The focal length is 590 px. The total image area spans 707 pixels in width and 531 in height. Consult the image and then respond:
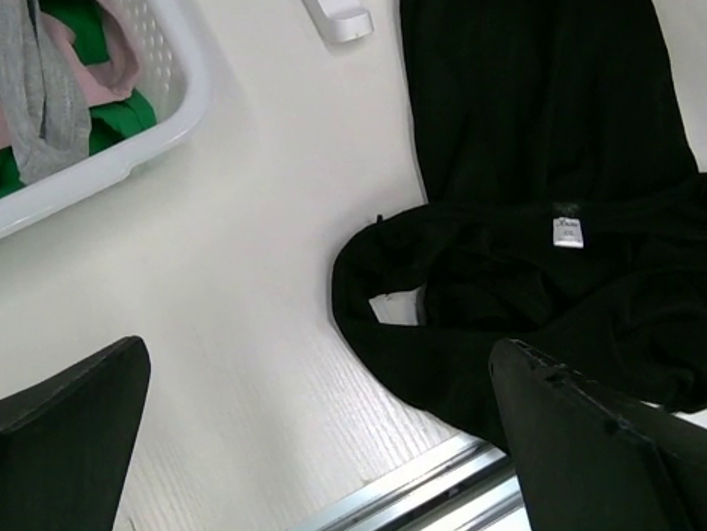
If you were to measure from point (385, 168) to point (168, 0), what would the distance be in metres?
0.175

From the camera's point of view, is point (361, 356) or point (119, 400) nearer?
point (119, 400)

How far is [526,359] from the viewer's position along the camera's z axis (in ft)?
0.430

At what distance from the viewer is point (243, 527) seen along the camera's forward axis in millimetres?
347

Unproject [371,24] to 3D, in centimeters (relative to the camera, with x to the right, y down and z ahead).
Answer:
(1.3, -16.9, 41.5)

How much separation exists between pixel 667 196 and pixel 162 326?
34.4 cm

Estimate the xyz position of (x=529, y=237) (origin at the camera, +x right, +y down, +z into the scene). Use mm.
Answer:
(113, -18, 382)

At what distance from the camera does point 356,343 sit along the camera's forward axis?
37.3 centimetres

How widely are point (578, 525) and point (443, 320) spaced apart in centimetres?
27.2

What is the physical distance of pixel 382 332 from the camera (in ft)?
1.209

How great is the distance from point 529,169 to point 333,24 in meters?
0.169

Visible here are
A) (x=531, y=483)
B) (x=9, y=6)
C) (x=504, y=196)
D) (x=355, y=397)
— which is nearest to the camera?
(x=531, y=483)

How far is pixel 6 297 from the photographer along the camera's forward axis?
35.7 cm

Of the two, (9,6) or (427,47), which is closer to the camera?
(9,6)

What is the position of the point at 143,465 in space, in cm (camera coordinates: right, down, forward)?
(-12.7, 12.1, 34.7)

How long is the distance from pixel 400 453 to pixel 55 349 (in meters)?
0.225

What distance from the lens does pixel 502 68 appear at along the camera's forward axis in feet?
1.407

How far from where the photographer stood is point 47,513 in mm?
93

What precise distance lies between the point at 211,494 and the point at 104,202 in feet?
0.649

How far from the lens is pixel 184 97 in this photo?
295mm

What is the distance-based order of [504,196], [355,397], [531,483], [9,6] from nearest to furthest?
[531,483] → [9,6] → [355,397] → [504,196]

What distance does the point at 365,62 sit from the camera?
430mm

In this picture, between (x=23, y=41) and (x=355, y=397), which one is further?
(x=355, y=397)
